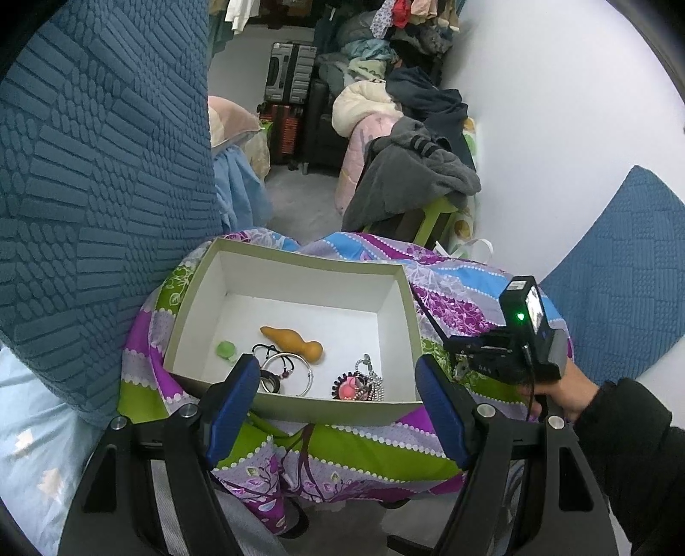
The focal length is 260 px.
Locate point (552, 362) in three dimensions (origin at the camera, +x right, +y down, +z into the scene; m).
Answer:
(0.227, 0.080, 0.201)

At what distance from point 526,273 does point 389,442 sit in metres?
0.688

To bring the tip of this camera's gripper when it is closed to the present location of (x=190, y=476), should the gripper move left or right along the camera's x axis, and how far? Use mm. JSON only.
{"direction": "left", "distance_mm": 38}

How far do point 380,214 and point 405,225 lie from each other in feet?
0.315

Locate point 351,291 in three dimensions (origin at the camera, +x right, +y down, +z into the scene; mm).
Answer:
(19, 7, 361)

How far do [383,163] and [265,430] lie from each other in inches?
33.55

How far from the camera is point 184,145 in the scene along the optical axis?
23.5 cm

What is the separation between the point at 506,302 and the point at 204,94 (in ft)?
1.411

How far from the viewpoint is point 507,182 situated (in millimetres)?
745

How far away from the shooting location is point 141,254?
20.4 centimetres

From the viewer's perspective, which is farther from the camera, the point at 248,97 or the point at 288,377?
the point at 248,97

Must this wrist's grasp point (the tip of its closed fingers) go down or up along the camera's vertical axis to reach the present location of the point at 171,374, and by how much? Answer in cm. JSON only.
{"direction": "down", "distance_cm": 3.9}

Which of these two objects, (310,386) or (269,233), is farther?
(269,233)

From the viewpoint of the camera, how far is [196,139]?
256mm

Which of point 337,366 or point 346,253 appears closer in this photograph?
point 337,366

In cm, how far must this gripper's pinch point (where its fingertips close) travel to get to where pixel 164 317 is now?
16.7

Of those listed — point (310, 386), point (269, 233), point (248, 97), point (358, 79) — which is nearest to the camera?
point (310, 386)

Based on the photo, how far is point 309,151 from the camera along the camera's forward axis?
1462mm

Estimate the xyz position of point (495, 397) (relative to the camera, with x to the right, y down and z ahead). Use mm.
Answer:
(259, 183, 347)

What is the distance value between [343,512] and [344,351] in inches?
20.27

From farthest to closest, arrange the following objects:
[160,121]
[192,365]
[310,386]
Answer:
[310,386], [192,365], [160,121]

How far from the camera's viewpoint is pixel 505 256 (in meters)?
0.760

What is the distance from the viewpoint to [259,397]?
20.1cm

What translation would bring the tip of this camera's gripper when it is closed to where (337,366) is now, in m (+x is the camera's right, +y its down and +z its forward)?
(0.000, 0.071, 0.207)

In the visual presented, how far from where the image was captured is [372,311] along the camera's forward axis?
0.402 meters

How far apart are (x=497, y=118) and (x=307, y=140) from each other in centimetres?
107.2

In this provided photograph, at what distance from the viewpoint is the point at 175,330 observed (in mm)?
211
